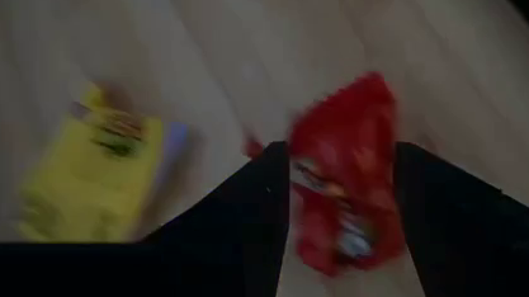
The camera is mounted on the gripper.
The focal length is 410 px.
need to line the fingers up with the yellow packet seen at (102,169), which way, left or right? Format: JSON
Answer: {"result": "left"}
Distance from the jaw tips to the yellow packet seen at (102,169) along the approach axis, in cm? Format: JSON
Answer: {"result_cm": 6.3}
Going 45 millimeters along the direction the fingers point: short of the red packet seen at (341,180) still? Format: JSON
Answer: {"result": false}
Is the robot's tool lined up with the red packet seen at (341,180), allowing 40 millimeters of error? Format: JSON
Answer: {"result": true}
